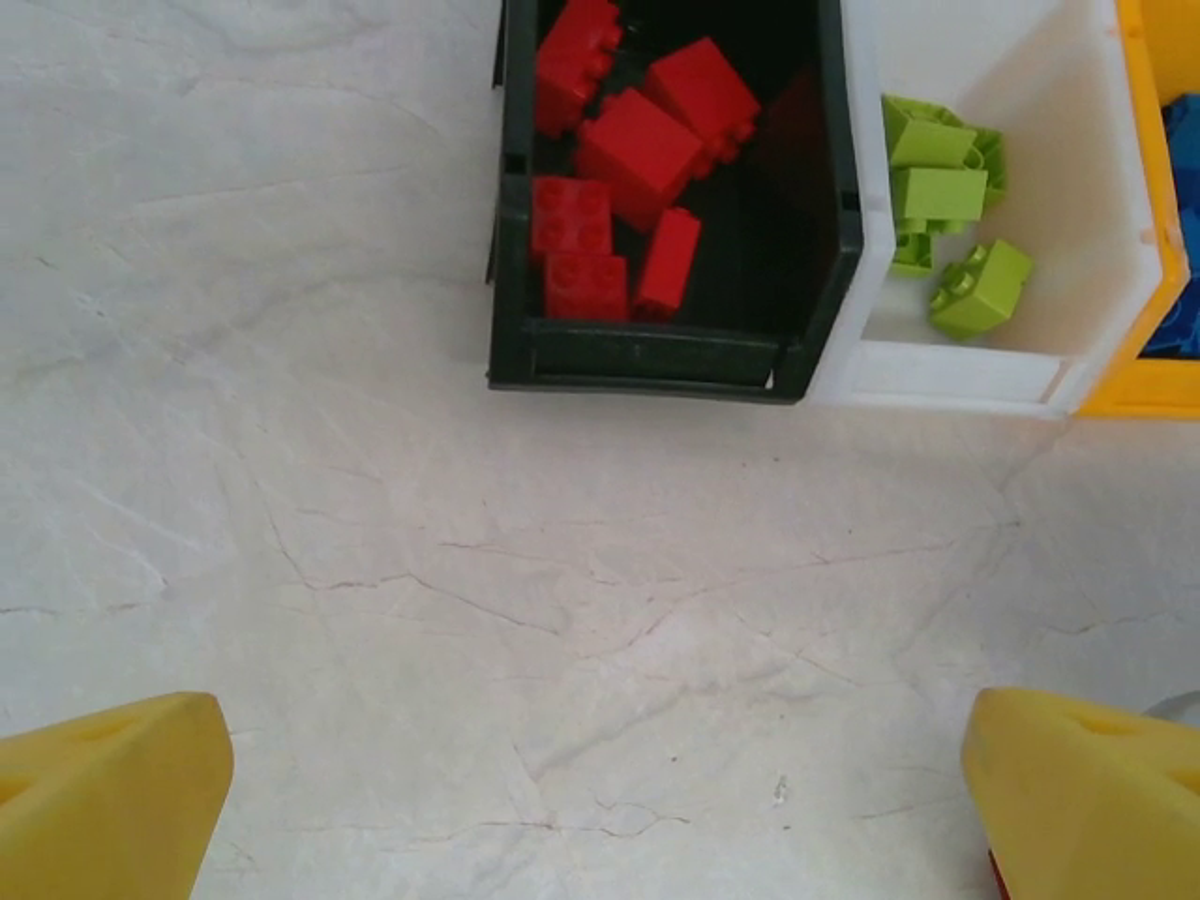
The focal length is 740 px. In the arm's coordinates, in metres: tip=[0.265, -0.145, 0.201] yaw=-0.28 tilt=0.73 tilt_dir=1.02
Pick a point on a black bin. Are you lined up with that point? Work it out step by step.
Black bin: at (638, 357)
Spot straight below the gripper: (475, 670)
Offset right in the picture ≈ 0.050 m
Offset up in the picture ≈ 0.107 m
Picture right, in the arm's axes = (cos(yaw), sin(yaw)) = (cos(-0.28), sin(-0.28)) = (0.961, -0.276)
Picture up, in the arm's axes = (-sin(yaw), cos(yaw)) = (0.276, 0.961)
Move = offset right × picture right + offset up × picture up = 0.050 × (0.961, -0.276) + 0.107 × (0.276, 0.961) = (0.078, 0.089) m
Target = tip + move = (0.265, -0.145) + (0.078, 0.089) = (0.343, -0.056) m
Length of the move = √(0.078² + 0.089²) = 0.118 m
Lined up (within 0.02 m)? 0.118 ≥ 0.02, so no
